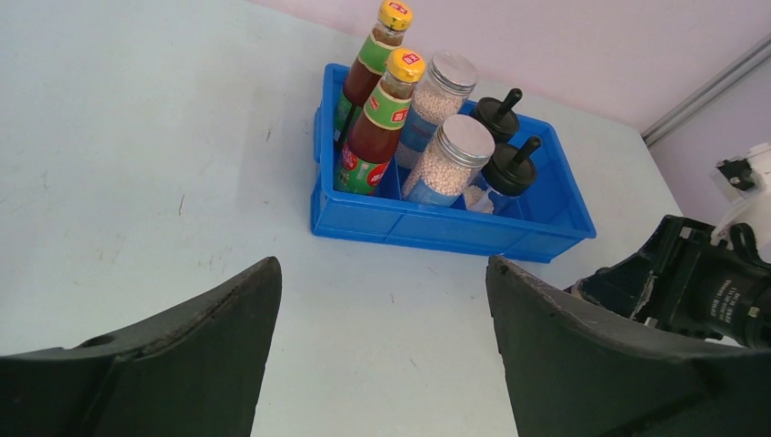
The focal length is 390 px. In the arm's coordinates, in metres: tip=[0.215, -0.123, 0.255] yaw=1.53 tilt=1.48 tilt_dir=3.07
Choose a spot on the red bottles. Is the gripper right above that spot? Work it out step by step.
Red bottles: pixel (375, 137)
Where the gripper would land: (281, 389)
Gap right in the picture: about 0.040 m
Gap up in the picture: about 0.209 m
Picture right, in the arm's axes = (cos(yaw), sin(yaw)) = (cos(1.53), sin(1.53)) = (0.041, 0.999)
Picture up, in the arm's axes = (-sin(yaw), cos(yaw)) = (-0.999, 0.041)
Move = gap right * picture right + gap up * picture up = 0.040 * (0.041, 0.999) + 0.209 * (-0.999, 0.041) = (-0.207, 0.049) m
Target = tip + move = (0.215, -0.123) + (-0.207, 0.049) = (0.008, -0.074) m
Length of the move = sqrt((-0.207)^2 + 0.049^2) = 0.213 m
Lined up (within 0.02 m)? 0.213 >= 0.02, so no
